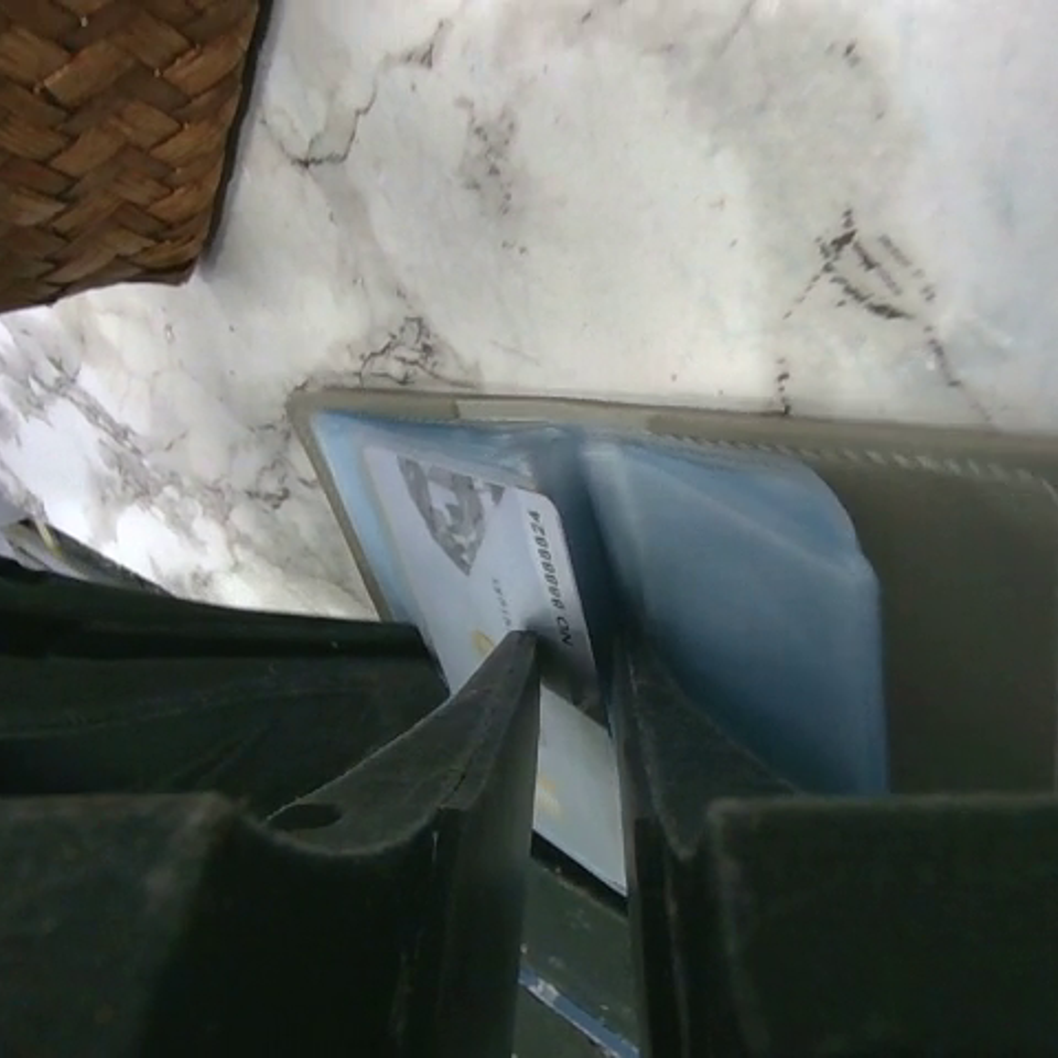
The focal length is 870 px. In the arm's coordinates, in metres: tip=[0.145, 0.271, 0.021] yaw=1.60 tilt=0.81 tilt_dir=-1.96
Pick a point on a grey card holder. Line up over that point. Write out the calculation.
Grey card holder: pixel (984, 527)
Going straight down, the gripper lands at: (618, 621)
Offset right in the image ≈ 0.058 m
Offset up in the image ≈ 0.046 m
Image right, in the arm's axes = (cos(yaw), sin(yaw)) = (cos(1.60), sin(1.60)) = (-0.029, 1.000)
Image up, in the arm's axes = (-sin(yaw), cos(yaw)) = (-1.000, -0.029)
Move = offset right * image right + offset up * image up = 0.058 * (-0.029, 1.000) + 0.046 * (-1.000, -0.029) = (-0.048, 0.057) m
Target = tip + move = (0.145, 0.271) + (-0.048, 0.057) = (0.097, 0.328) m
Length of the move = sqrt((-0.048)^2 + 0.057^2) = 0.075 m
Already lined up (within 0.02 m)? 0.075 >= 0.02, so no
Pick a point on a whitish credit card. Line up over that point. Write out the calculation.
Whitish credit card: pixel (479, 538)
Going straight down, the gripper lands at: (618, 621)
Offset right in the image ≈ -0.019 m
Offset up in the image ≈ 0.017 m
Image right, in the arm's axes = (cos(yaw), sin(yaw)) = (cos(1.60), sin(1.60)) = (-0.029, 1.000)
Image up, in the arm's axes = (-sin(yaw), cos(yaw)) = (-1.000, -0.029)
Move = offset right * image right + offset up * image up = -0.019 * (-0.029, 1.000) + 0.017 * (-1.000, -0.029) = (-0.016, -0.019) m
Target = tip + move = (0.145, 0.271) + (-0.016, -0.019) = (0.129, 0.252) m
Length of the move = sqrt((-0.016)^2 + (-0.019)^2) = 0.025 m
Already lined up (within 0.02 m)? 0.025 >= 0.02, so no
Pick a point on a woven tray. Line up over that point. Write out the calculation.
Woven tray: pixel (67, 122)
Going straight down, the gripper lands at: (618, 621)
Offset right in the image ≈ -0.085 m
Offset up in the image ≈ 0.079 m
Image right, in the arm's axes = (cos(yaw), sin(yaw)) = (cos(1.60), sin(1.60)) = (-0.029, 1.000)
Image up, in the arm's axes = (-sin(yaw), cos(yaw)) = (-1.000, -0.029)
Move = offset right * image right + offset up * image up = -0.085 * (-0.029, 1.000) + 0.079 * (-1.000, -0.029) = (-0.077, -0.087) m
Target = tip + move = (0.145, 0.271) + (-0.077, -0.087) = (0.068, 0.184) m
Length of the move = sqrt((-0.077)^2 + (-0.087)^2) = 0.116 m
Already lined up (within 0.02 m)? 0.116 >= 0.02, so no
